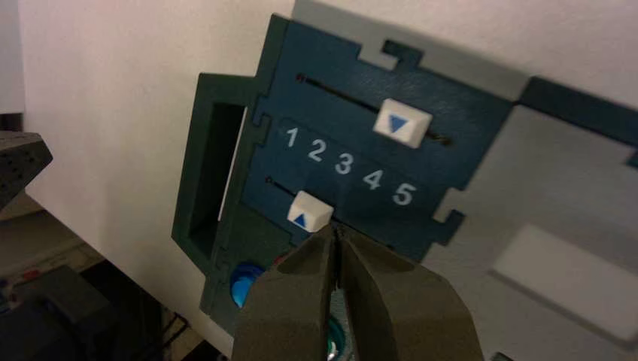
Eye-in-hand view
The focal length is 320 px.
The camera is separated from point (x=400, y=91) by 5.0 inches.
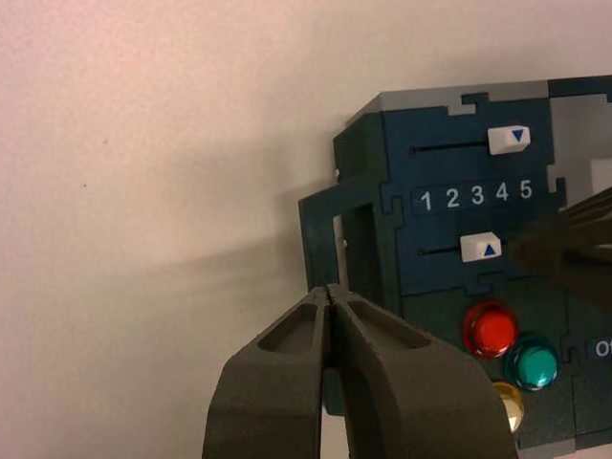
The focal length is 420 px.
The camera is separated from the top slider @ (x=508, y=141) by 8.4 inches.
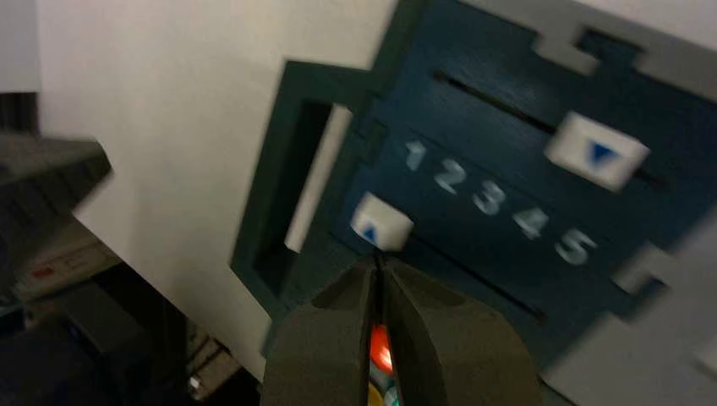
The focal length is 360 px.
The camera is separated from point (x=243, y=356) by 14.4 inches.
